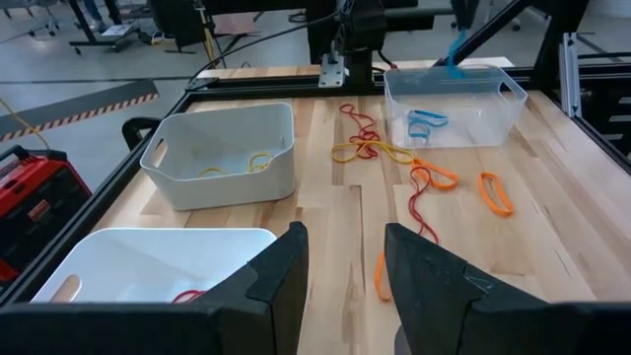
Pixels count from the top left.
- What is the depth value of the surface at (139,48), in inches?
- 151.6 inches
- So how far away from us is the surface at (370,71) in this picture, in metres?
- 0.646 metres
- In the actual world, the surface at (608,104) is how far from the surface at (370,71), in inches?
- 18.7 inches
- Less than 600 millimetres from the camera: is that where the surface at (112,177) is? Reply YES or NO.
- YES
